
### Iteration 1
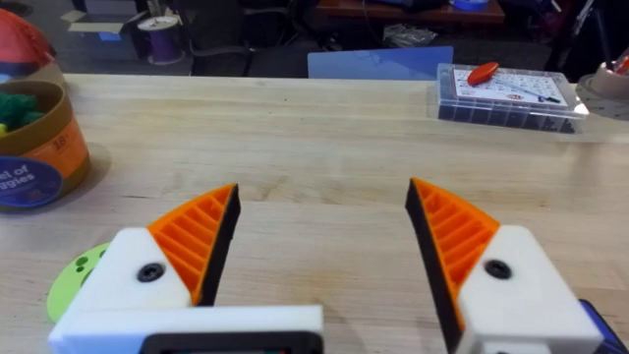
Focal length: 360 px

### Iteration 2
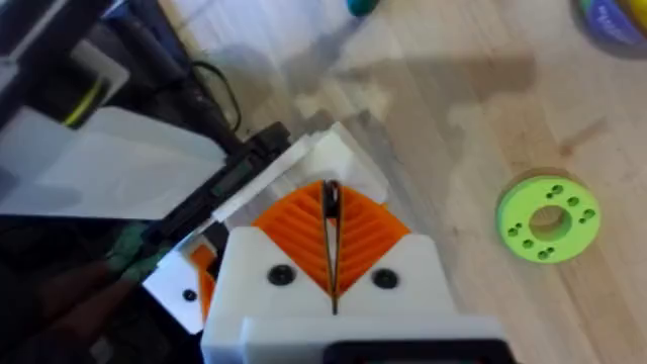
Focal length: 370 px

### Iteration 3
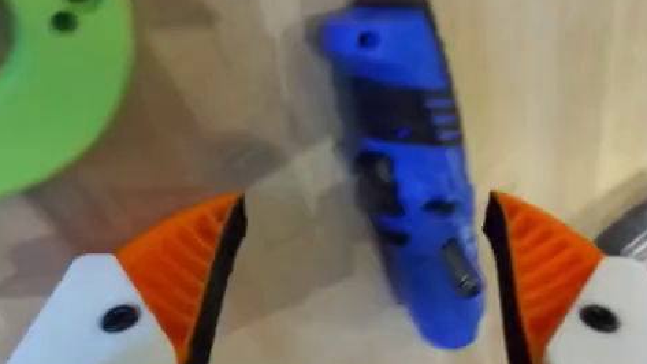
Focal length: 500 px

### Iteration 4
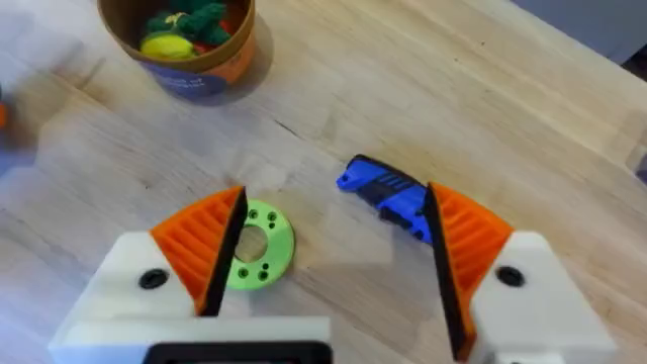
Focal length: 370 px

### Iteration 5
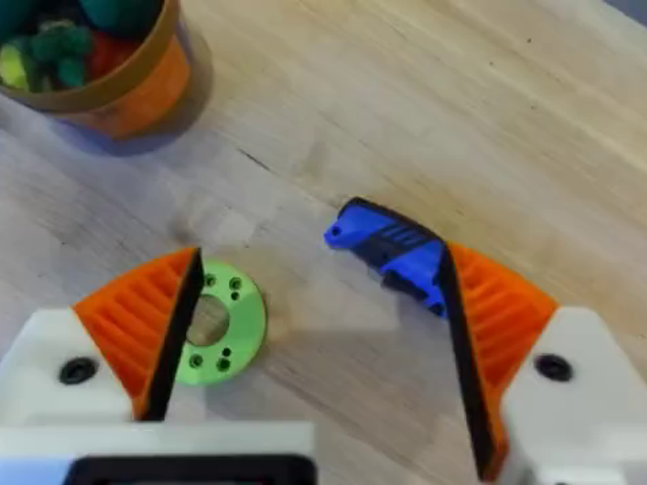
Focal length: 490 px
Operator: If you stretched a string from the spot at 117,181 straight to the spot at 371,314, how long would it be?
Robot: 22.6 centimetres.
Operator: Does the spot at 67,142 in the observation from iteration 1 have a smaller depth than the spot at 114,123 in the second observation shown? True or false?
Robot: False.
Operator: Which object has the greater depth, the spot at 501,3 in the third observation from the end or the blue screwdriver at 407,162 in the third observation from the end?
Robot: The spot at 501,3 in the third observation from the end.
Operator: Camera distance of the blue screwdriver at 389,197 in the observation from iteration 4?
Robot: 37.4 centimetres.
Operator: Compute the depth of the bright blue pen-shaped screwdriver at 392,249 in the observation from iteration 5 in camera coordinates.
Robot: 36.2 centimetres.
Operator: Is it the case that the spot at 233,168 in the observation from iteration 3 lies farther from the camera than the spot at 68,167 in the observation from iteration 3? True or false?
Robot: True.
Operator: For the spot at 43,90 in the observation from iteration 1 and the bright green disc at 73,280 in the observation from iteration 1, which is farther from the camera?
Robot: The spot at 43,90 in the observation from iteration 1.
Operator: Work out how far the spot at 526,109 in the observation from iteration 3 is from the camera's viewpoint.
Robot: 29.1 centimetres.
